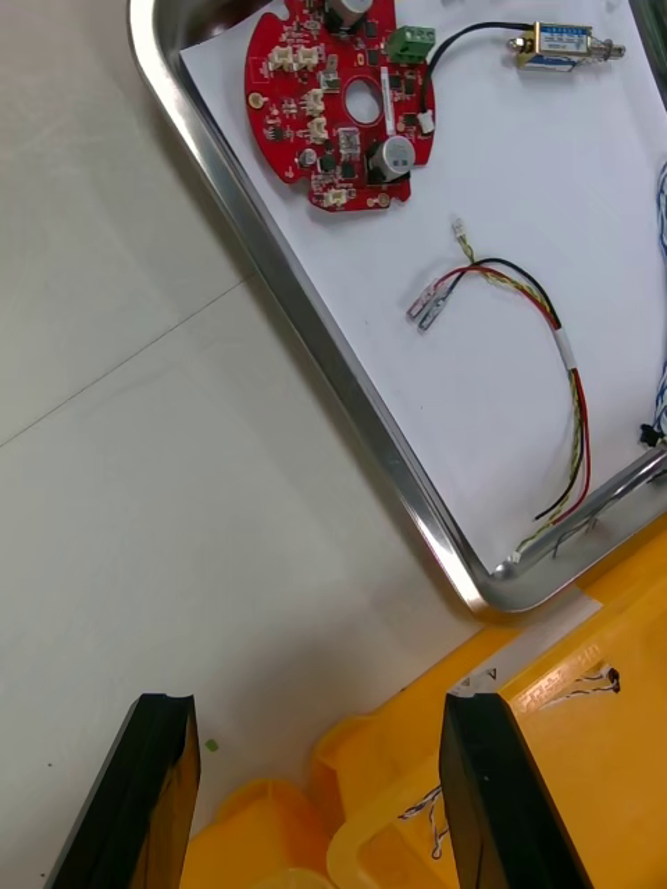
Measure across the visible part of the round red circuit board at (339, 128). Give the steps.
True span ≈ 7.2 cm
Opposite edges: (339, 34), (339, 210)
Apparent span = 210 − 34 = 176 px
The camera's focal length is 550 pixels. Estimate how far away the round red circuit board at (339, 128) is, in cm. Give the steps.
Distance = focal length × true span ÷ apparent span = 550 × 7.2 ÷ 176 = 22.5 cm
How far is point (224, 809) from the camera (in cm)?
30.4
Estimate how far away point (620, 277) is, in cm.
29.6
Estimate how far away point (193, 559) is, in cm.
27.3
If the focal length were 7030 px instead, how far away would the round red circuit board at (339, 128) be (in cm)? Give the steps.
Distance = focal length × true span ÷ apparent span = 7030 × 7.2 ÷ 176 = 287.6 cm
